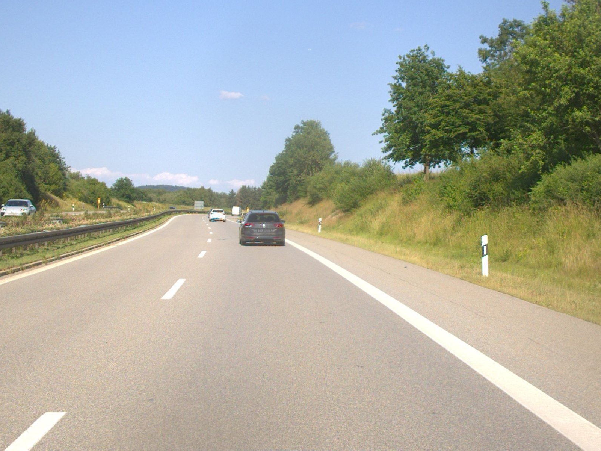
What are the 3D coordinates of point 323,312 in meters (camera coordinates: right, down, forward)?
(0.33, 1.23, 18.28)

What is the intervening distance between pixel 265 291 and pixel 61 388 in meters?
12.1

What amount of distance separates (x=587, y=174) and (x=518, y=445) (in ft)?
115

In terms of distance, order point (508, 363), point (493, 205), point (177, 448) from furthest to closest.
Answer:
point (493, 205), point (508, 363), point (177, 448)

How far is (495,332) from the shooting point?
15565 mm

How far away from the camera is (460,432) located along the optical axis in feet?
28.5

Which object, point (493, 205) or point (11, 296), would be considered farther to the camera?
point (493, 205)

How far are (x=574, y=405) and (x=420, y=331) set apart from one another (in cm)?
582

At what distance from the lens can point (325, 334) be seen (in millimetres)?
15247

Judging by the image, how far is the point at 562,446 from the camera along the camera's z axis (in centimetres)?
818

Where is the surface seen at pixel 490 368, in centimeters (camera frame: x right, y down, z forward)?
(178, 133, 1205)

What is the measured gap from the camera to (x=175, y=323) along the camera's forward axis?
1661 cm

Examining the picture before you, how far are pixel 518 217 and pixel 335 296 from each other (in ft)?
89.4

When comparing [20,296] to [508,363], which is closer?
[508,363]

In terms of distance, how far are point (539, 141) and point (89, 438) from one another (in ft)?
129

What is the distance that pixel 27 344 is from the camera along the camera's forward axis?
1409cm

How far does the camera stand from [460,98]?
7898 centimetres

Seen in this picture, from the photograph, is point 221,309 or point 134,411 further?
point 221,309

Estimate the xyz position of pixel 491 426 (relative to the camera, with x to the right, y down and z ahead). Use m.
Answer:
(1.32, 1.38, 8.96)

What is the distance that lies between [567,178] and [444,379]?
1272 inches

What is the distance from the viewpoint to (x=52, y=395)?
33.5 feet

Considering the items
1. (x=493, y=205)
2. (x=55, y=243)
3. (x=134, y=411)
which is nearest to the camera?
(x=134, y=411)

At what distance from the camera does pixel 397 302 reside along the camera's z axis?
20.4 metres
